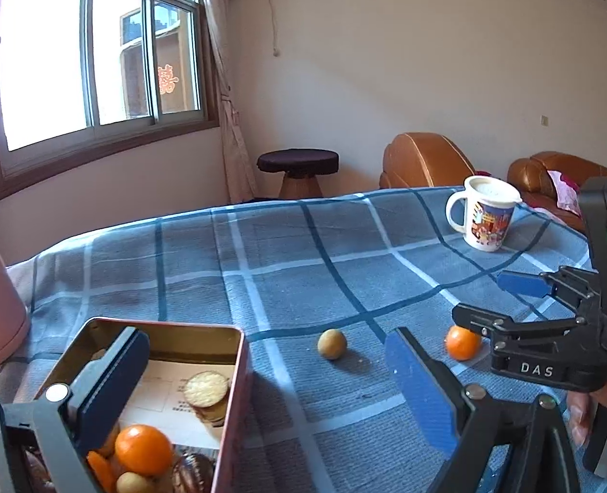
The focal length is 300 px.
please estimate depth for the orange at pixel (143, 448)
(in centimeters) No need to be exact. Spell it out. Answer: thirteen centimetres
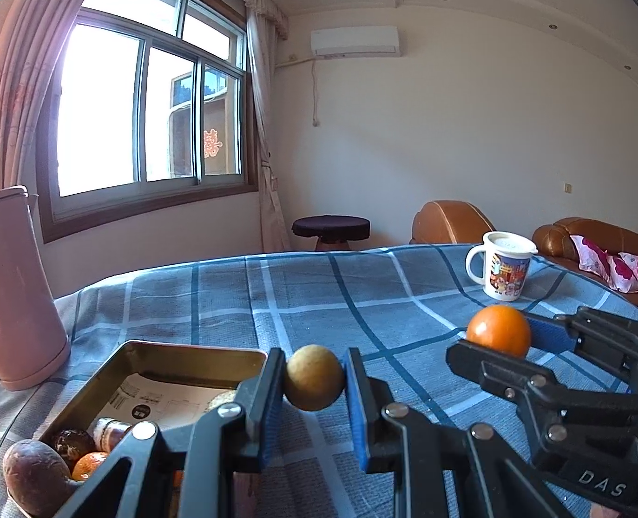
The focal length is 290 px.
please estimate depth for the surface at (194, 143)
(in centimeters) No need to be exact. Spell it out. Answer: one hundred sixty-three centimetres
